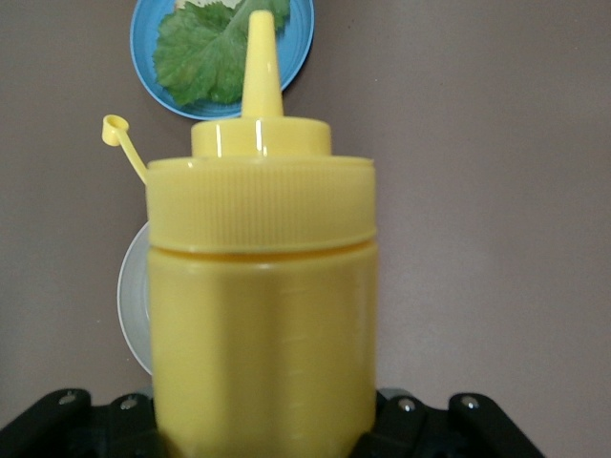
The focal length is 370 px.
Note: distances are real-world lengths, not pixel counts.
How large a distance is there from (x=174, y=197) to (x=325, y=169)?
3.2cm

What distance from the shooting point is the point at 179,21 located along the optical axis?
0.373 meters

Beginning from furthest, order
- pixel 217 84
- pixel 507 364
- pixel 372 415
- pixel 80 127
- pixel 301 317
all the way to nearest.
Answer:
pixel 80 127 → pixel 217 84 → pixel 507 364 → pixel 372 415 → pixel 301 317

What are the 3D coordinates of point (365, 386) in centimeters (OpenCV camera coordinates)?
(1.5, 4.0, 9.3)

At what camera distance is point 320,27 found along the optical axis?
0.387 meters

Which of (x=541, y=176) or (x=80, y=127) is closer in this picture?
(x=541, y=176)

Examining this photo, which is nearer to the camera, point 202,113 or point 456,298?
point 456,298

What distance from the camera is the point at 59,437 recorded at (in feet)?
0.304

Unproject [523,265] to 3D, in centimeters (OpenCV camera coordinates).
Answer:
(20.2, 3.3, 34.3)

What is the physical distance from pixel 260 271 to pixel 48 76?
0.498 metres

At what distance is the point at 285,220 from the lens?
0.072 m

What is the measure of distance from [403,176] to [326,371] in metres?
0.310

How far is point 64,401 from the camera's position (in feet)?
0.321

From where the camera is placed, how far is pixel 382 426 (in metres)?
0.099

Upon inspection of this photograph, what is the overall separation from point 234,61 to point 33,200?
0.280 meters

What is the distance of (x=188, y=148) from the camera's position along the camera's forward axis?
39.7 centimetres

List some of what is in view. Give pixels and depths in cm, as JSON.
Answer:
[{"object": "leaf", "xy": [205, 52], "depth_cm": 36.5}, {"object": "plate", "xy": [298, 38], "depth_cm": 37.2}, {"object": "yellow squeeze bottle", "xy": [263, 286], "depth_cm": 7.2}]

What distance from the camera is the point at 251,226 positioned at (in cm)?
7.2
